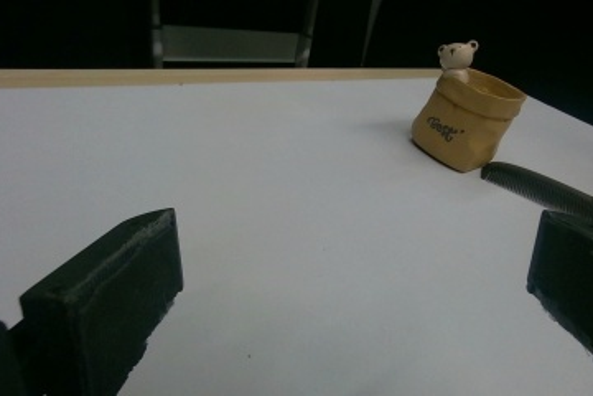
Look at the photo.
A grasp on the tan bear pot requires a jaw opening of about 7 cm.
The photo places the tan bear pot at a depth of 32 cm.
